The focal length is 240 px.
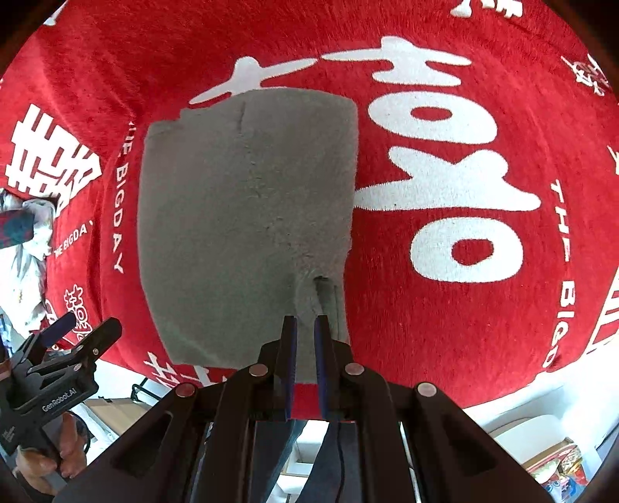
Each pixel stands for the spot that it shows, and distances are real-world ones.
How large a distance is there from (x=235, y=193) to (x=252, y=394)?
0.498 feet

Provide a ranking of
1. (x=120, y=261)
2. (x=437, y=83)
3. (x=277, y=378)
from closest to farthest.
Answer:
1. (x=277, y=378)
2. (x=437, y=83)
3. (x=120, y=261)

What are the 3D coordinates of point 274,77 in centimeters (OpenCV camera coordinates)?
(-3.5, -22.0, 21.8)

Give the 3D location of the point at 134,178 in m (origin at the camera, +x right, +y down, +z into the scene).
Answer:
(-0.268, -0.134, 0.287)

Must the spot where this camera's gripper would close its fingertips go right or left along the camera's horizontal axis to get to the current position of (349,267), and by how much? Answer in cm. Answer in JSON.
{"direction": "right", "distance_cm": 3.8}

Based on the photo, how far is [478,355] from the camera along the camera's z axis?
6.92 inches

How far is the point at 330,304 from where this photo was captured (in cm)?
17.5

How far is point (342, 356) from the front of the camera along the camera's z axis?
91 millimetres

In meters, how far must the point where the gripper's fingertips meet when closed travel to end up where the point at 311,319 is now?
0.04

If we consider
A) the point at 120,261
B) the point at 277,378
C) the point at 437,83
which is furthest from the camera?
the point at 120,261

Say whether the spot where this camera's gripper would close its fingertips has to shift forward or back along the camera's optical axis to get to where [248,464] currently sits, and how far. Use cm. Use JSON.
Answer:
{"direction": "back", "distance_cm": 8.6}

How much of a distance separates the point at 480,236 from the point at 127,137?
0.53 m

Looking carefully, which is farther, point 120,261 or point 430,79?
point 120,261

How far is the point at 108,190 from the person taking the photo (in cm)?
31.3

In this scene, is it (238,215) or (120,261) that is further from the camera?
(120,261)

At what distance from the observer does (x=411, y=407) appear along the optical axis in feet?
0.21

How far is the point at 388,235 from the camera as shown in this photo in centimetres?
19.1

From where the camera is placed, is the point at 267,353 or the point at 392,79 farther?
the point at 392,79

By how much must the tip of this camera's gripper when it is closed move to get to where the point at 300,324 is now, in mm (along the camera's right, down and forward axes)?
(-4, 9, 44)

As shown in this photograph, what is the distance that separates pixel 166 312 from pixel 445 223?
27.2 cm

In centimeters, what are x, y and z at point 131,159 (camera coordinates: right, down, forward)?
(-29.0, -17.5, 29.4)

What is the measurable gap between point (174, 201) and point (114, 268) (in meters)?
0.23

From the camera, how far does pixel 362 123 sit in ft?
0.63

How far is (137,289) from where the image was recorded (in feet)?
0.93

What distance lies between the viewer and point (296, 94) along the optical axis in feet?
0.57

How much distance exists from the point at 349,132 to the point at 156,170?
202 millimetres

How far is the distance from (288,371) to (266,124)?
0.610 ft
